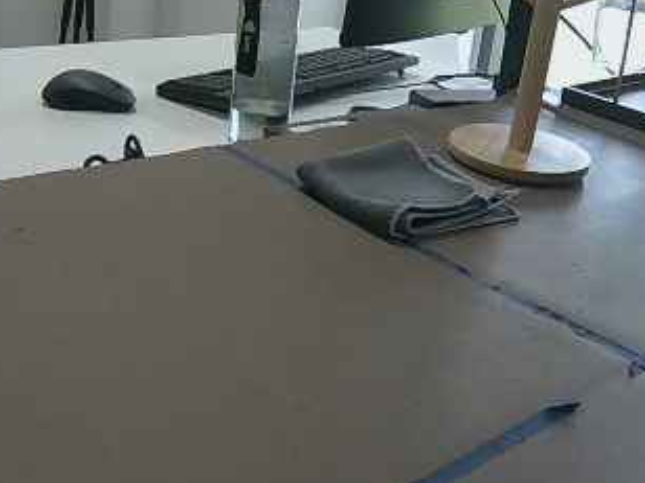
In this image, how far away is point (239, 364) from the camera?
498 mm

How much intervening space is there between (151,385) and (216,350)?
0.047m

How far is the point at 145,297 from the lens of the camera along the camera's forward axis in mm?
552

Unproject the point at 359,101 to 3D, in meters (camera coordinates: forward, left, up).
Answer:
(1.341, -0.051, 0.194)

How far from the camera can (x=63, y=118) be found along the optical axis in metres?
1.140

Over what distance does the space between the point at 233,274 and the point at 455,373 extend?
6.05 inches

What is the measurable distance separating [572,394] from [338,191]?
255 millimetres

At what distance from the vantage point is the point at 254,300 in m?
0.564

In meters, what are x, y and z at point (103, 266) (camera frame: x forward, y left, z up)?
(0.582, 0.129, -0.015)

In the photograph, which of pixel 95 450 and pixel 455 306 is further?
pixel 455 306

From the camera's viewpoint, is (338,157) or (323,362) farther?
(338,157)

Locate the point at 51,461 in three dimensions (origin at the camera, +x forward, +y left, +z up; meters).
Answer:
(0.414, 0.112, -0.091)

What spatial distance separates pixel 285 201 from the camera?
70.8 cm

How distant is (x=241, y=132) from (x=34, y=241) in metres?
0.510

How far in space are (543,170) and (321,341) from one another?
35.3cm

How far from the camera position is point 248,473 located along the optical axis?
0.418 m

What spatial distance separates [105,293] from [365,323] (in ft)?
0.478

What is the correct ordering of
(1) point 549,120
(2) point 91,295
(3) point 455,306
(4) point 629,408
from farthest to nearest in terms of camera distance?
1. (1) point 549,120
2. (3) point 455,306
3. (2) point 91,295
4. (4) point 629,408

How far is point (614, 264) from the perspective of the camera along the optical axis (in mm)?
671

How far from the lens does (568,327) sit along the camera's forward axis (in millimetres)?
573

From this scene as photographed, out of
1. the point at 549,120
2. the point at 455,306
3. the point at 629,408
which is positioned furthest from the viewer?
the point at 549,120

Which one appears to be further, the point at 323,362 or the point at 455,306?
the point at 455,306

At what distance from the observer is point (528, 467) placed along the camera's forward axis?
44.3 cm
